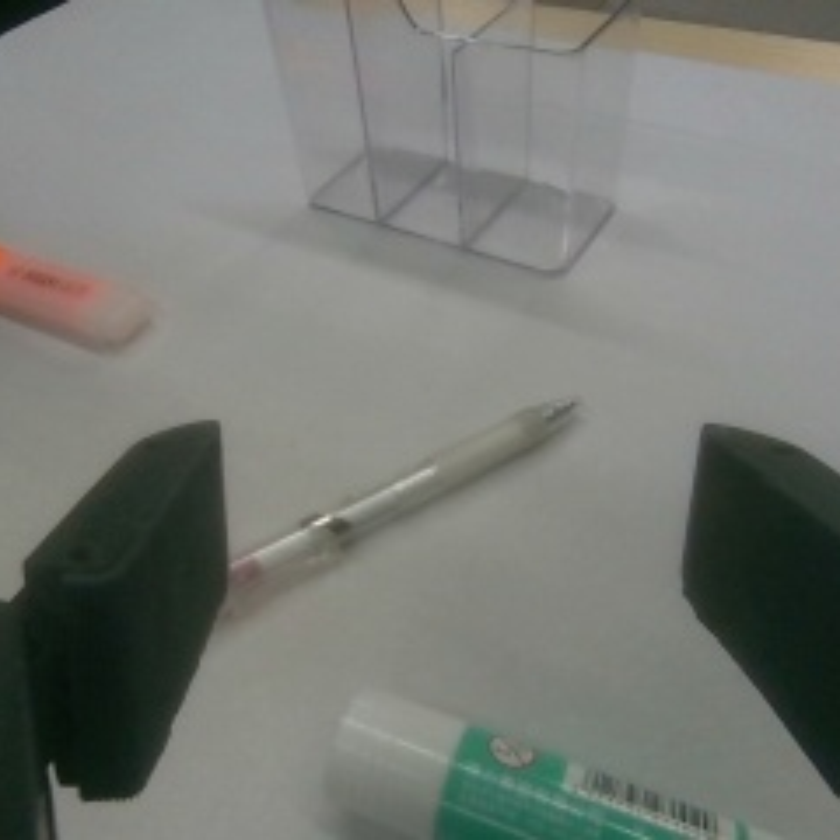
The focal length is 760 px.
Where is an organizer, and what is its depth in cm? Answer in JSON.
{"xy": [456, 96], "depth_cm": 26.3}
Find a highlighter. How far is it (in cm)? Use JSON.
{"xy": [40, 292], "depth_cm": 30.4}
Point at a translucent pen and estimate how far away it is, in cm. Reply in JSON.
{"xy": [271, 565], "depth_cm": 21.9}
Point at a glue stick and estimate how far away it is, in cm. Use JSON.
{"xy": [432, 778], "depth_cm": 15.3}
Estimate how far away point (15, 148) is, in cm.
41.7
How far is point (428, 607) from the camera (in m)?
0.207
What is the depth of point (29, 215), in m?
0.369
